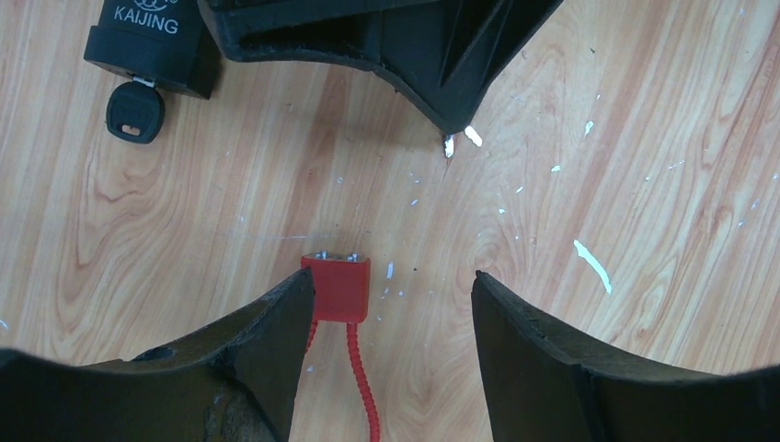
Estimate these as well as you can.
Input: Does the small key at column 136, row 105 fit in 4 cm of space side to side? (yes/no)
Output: Yes.
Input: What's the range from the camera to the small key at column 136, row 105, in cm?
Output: The camera is 18.9 cm from the small key at column 136, row 105.
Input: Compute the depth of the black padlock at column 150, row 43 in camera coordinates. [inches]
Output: About 7.0 in from the camera.
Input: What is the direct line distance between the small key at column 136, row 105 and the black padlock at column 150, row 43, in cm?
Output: My estimate is 3.0 cm.
